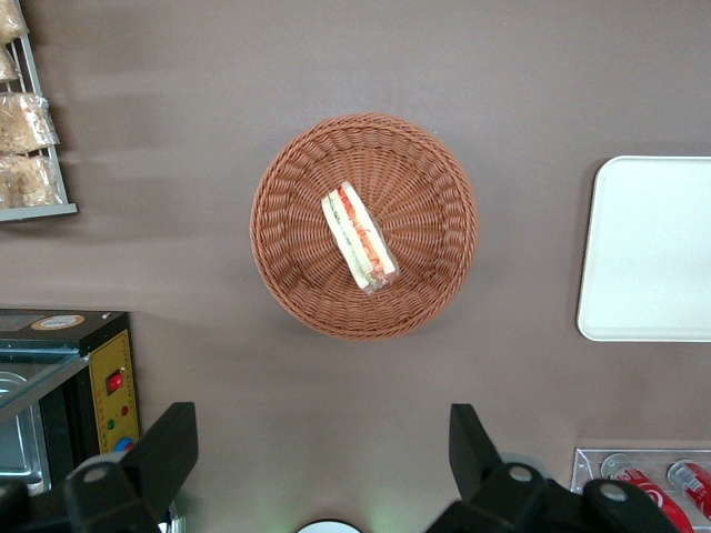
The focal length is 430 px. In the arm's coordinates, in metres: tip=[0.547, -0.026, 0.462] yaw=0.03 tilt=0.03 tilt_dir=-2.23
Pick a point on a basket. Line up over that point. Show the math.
Basket: at (294, 279)
Spot straight below the gripper: (352, 259)
Gap right in the image ≈ -0.083 m
Gap up in the image ≈ -0.042 m
Image right, in the arm's axes = (cos(yaw), sin(yaw)) = (cos(0.03), sin(0.03)) = (1.000, 0.030)
Image up, in the arm's axes = (-sin(yaw), cos(yaw)) = (-0.030, 1.000)
Move = gap right · image right + gap up · image up = -0.083 · (1.000, 0.030) + (-0.042) · (-0.030, 1.000) = (-0.082, -0.044) m
New position = tip + move = (0.547, -0.026) + (-0.082, -0.044) = (0.465, -0.070) m
Length of the move = √((-0.082)² + (-0.044)²) = 0.093 m
Lined up to begin with (within 0.02 m)? 0.093 ≥ 0.02, so no
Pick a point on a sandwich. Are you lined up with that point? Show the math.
Sandwich: at (358, 235)
Spot straight below the gripper: (352, 259)
Gap right in the image ≈ 0.007 m
Gap up in the image ≈ 0.026 m
Image right, in the arm's axes = (cos(yaw), sin(yaw)) = (cos(0.03), sin(0.03)) = (1.000, 0.030)
Image up, in the arm's axes = (-sin(yaw), cos(yaw)) = (-0.030, 1.000)
Move = gap right · image right + gap up · image up = 0.007 · (1.000, 0.030) + 0.026 · (-0.030, 1.000) = (0.006, 0.026) m
New position = tip + move = (0.547, -0.026) + (0.006, 0.026) = (0.553, 0.000) m
Length of the move = √(0.006² + 0.026²) = 0.027 m
Lined up (within 0.02 m)? 0.027 ≥ 0.02, so no
